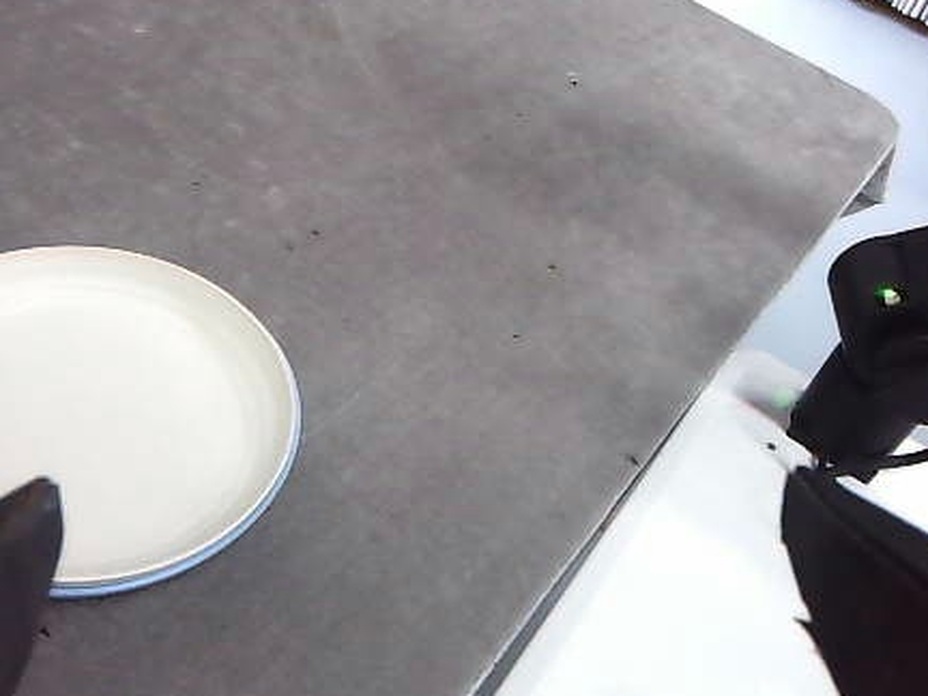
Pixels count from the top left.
sideways move needed to align with the white plate at column 97, row 370 (cm)?
Looks like 17.4cm to the left.
How far forward until the jaws are level with the white plate at column 97, row 370 (cm)?
The white plate at column 97, row 370 is 35.6cm ahead.
